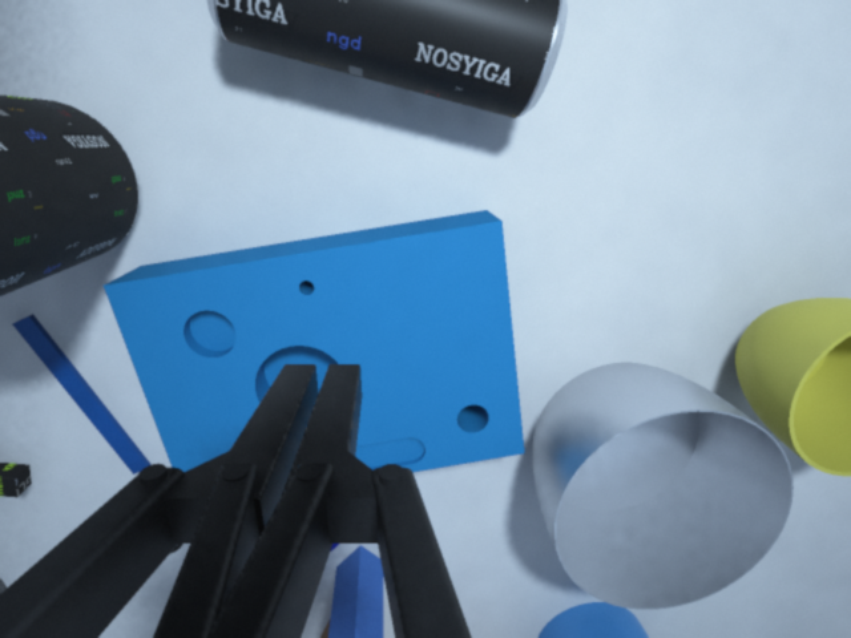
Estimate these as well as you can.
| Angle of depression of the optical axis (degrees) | 70 deg |
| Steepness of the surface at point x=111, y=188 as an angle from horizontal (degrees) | 90 deg |
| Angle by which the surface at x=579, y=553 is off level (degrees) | 86 deg |
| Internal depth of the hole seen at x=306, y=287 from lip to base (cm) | 1.3 cm |
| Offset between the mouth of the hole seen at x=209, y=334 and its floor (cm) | 0.8 cm |
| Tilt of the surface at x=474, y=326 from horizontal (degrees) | 0 deg |
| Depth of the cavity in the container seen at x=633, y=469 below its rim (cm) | 6.7 cm |
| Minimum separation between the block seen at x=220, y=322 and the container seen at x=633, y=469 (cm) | 1.0 cm |
